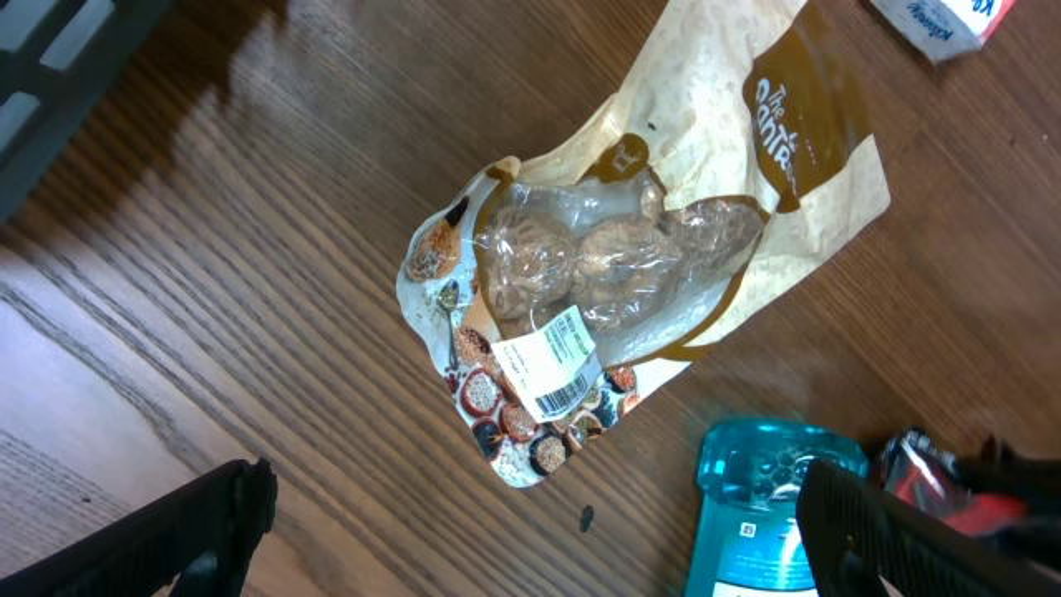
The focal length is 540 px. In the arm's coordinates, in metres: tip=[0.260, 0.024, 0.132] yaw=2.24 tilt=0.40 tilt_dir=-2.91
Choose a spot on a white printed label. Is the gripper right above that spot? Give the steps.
White printed label: pixel (547, 359)
Where the gripper would land: (476, 354)
Error right in the image ≈ 0.028 m
Error up in the image ≈ -0.002 m
Image right, in the arm's axes = (cos(yaw), sin(yaw)) = (cos(2.24), sin(2.24)) = (-0.620, 0.784)
Image up, in the arm's axes = (-sin(yaw), cos(yaw)) = (-0.784, -0.620)
Move = error right * image right + error up * image up = 0.028 * (-0.620, 0.784) + (-0.002) * (-0.784, -0.620) = (-0.016, 0.023) m
Goal = tip + move = (0.260, 0.024) + (-0.016, 0.023) = (0.244, 0.047) m
Distance to move = sqrt((-0.016)^2 + 0.023^2) = 0.028 m
Lined up (within 0.02 m)? 0.028 >= 0.02, so no
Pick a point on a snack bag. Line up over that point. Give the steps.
Snack bag: pixel (609, 249)
Where the gripper would land: (476, 354)
Error right in the image ≈ 0.050 m
Error up in the image ≈ 0.042 m
Image right, in the arm's axes = (cos(yaw), sin(yaw)) = (cos(2.24), sin(2.24)) = (-0.620, 0.784)
Image up, in the arm's axes = (-sin(yaw), cos(yaw)) = (-0.784, -0.620)
Move = error right * image right + error up * image up = 0.050 * (-0.620, 0.784) + 0.042 * (-0.784, -0.620) = (-0.064, 0.013) m
Goal = tip + move = (0.260, 0.024) + (-0.064, 0.013) = (0.196, 0.037) m
Distance to move = sqrt((-0.064)^2 + 0.013^2) = 0.065 m
Lined up already (within 0.02 m)? 0.065 >= 0.02, so no
